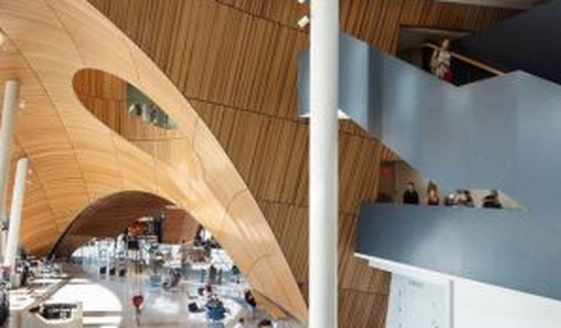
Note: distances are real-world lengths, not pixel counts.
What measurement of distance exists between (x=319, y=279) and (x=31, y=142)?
1969 centimetres

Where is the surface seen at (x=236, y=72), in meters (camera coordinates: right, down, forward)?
(-0.89, -1.78, 13.50)

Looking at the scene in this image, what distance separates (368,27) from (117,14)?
5.96 metres

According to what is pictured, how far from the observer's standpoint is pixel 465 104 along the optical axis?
8.70m

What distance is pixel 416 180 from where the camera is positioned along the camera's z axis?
17128 millimetres

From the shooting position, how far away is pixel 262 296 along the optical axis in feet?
65.7

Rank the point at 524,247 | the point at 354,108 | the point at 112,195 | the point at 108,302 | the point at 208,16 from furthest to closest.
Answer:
the point at 112,195 → the point at 108,302 → the point at 208,16 → the point at 354,108 → the point at 524,247

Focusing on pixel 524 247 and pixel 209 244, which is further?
pixel 209 244

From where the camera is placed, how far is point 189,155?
17405 mm

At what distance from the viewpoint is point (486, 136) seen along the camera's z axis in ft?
27.2

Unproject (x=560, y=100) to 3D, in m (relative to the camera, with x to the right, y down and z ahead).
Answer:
(2.83, -0.63, 7.14)

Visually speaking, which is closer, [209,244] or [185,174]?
[185,174]

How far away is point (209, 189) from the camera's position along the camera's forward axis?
17.3 metres

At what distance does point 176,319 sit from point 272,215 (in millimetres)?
7315

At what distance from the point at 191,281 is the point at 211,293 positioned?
7159mm

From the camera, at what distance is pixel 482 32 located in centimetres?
1335

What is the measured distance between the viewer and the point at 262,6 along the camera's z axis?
13717 mm

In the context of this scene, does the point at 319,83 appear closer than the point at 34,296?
Yes

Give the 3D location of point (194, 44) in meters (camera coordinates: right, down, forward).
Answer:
(-1.61, -2.21, 12.74)

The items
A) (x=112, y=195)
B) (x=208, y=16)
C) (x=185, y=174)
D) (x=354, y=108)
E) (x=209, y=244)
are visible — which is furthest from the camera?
(x=209, y=244)

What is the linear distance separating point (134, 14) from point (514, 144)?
6.82 metres

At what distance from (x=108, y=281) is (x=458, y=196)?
20278 millimetres

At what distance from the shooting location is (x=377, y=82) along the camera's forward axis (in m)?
10.3
